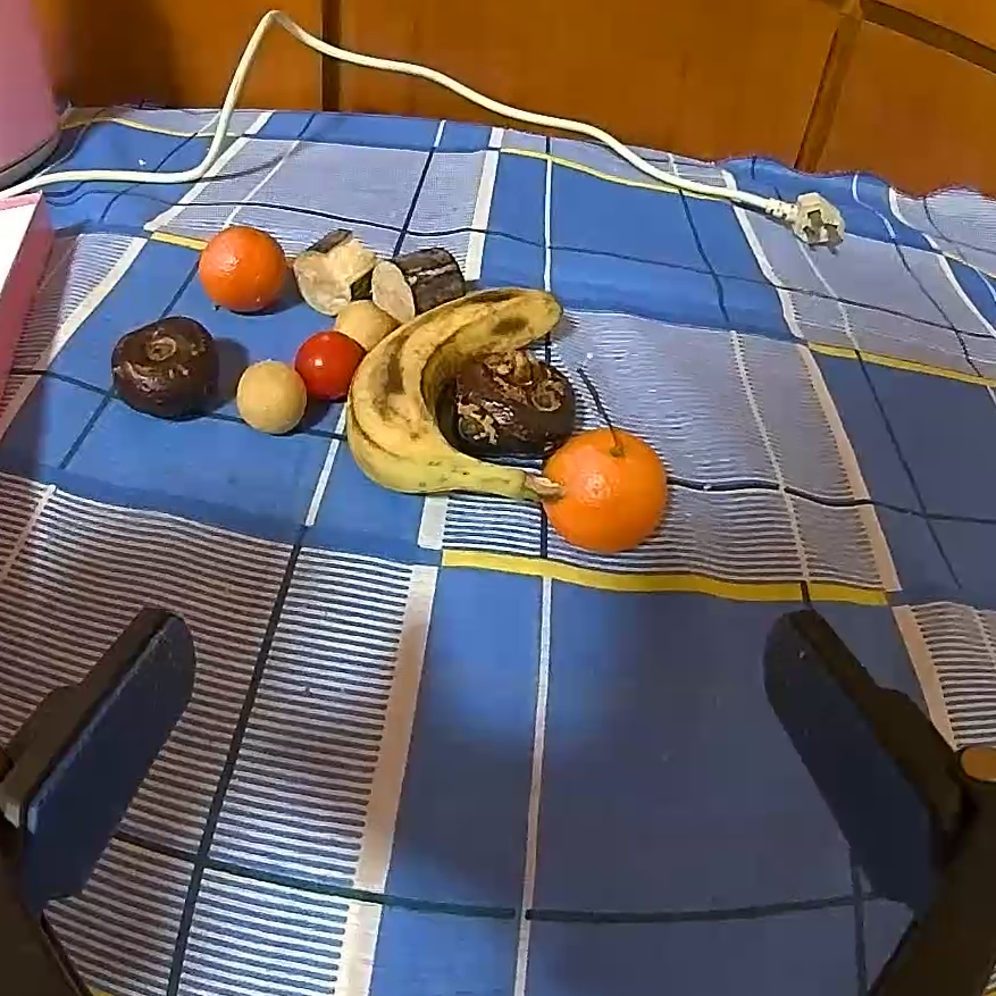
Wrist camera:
In this image, is the small tan fruit seen at 268,394 narrower than 4 centimeters? True or false? true
So how far away from us is the small tan fruit seen at 268,394 in this picture, in centimeters? Round it. roughly 24 centimeters
